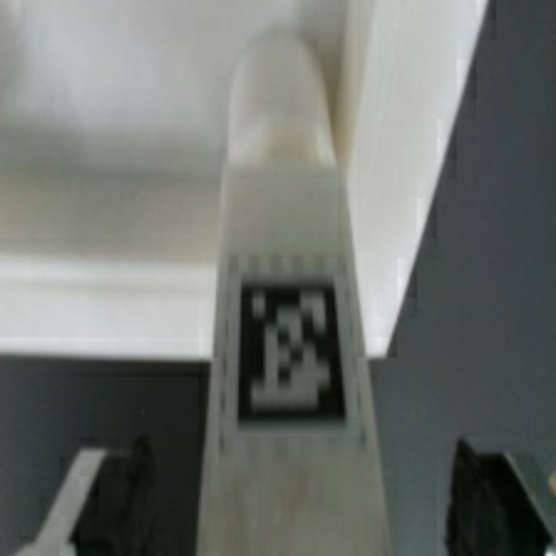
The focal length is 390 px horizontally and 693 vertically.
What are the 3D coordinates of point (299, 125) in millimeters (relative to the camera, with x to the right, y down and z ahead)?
(5, -23, 107)

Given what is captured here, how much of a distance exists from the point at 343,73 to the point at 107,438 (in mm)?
172

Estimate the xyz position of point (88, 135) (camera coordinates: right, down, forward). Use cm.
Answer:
(-6.7, -2.7, 13.6)

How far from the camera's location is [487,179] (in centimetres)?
15.6

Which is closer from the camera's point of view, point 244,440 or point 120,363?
point 244,440

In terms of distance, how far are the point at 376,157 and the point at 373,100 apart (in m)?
0.011

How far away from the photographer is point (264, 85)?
0.372 ft

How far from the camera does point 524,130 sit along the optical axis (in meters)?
0.148

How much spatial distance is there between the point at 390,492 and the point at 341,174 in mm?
193

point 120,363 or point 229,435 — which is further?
point 120,363

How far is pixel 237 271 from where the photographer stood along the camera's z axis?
0.087 meters

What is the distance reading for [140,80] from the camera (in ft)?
0.424

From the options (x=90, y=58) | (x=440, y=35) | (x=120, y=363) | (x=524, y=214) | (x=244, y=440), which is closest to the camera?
(x=244, y=440)

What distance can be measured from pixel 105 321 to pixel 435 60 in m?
0.115

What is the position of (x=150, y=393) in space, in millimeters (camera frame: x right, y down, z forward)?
(-68, 35, 203)

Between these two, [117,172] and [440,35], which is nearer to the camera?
[440,35]

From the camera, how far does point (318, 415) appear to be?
7.5 centimetres

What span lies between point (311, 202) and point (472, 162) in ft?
0.289

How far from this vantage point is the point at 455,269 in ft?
0.578

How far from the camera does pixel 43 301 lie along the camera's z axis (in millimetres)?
133

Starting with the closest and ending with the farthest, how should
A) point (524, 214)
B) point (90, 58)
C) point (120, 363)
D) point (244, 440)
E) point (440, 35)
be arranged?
point (244, 440) → point (440, 35) → point (90, 58) → point (524, 214) → point (120, 363)

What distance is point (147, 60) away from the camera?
0.126 metres
